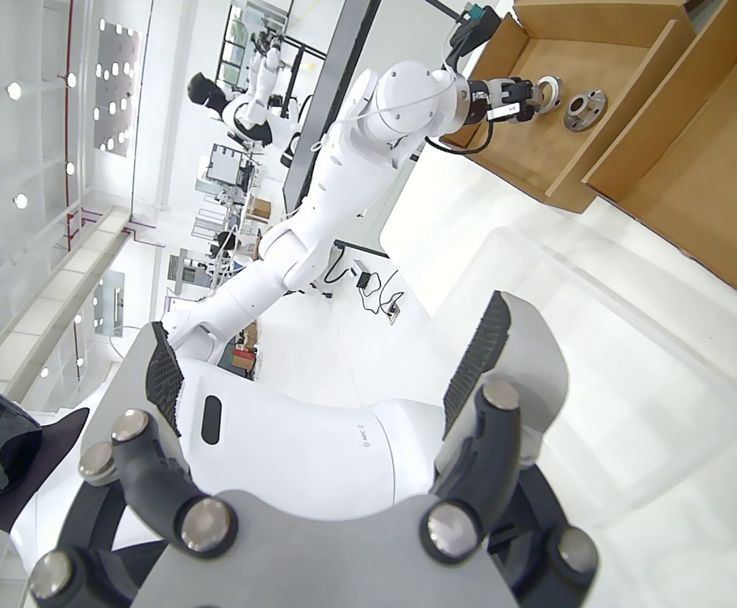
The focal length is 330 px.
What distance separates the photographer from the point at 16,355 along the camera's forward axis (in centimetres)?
319.6

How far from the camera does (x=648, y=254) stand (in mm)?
362

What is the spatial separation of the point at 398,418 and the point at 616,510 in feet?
0.95

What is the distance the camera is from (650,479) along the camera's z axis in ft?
1.04

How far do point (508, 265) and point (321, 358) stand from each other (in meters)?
2.73

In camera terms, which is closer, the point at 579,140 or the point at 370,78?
the point at 370,78

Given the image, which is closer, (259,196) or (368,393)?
(368,393)

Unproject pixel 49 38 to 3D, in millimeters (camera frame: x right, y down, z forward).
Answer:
(-3488, -2952, 2919)

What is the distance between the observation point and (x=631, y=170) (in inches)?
14.47

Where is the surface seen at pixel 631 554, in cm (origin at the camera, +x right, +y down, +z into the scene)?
(25.9, 24.4, 31.2)

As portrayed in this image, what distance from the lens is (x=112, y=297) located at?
4.71 meters

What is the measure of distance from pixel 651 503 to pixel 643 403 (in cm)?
9.4

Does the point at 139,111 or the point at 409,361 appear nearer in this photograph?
the point at 409,361

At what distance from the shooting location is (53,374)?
3867 millimetres

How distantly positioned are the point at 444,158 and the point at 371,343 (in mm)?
1770

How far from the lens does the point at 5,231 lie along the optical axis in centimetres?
313.3

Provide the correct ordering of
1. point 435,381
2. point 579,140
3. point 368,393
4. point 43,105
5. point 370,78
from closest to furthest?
point 370,78
point 579,140
point 435,381
point 368,393
point 43,105

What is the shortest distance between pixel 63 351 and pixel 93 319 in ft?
2.48

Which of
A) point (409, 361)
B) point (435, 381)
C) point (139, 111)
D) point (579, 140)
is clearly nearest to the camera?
point (579, 140)

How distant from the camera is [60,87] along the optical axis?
3.27 metres

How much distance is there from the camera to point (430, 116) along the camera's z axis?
15.88 inches

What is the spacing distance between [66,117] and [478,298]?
5.51 metres

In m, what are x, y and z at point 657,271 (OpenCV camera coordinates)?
(0.302, -0.034, 0.352)
